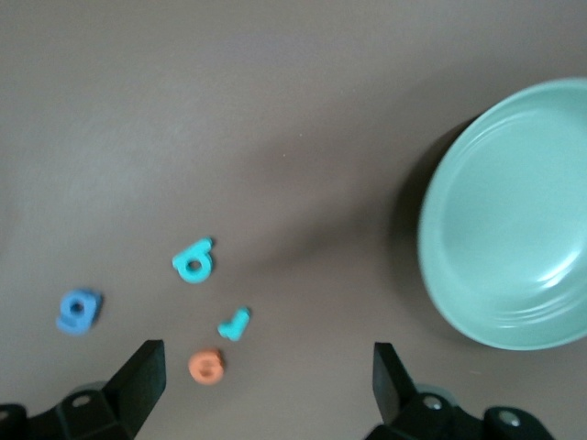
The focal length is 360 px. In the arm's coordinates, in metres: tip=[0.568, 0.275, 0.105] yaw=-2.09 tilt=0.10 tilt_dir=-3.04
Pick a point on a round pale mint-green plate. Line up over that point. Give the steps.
Round pale mint-green plate: pixel (502, 234)
Spot straight below the gripper: (271, 271)
Gap right in the image: about 0.180 m
Gap up in the image: about 0.024 m
Image right, in the arm's axes = (cos(yaw), sin(yaw)) = (cos(-2.09), sin(-2.09)) = (-0.496, -0.868)
Image up, in the arm's axes = (-sin(yaw), cos(yaw)) = (0.868, -0.496)
Move = gap right * image right + gap up * image up = 0.180 * (-0.496, -0.868) + 0.024 * (0.868, -0.496) = (-0.068, -0.168) m
Goal = tip + move = (0.568, 0.275) + (-0.068, -0.168) = (0.500, 0.107) m
Length of the move = sqrt((-0.068)^2 + (-0.168)^2) = 0.181 m
Lined up before the move (within 0.02 m)? 0.181 >= 0.02, so no
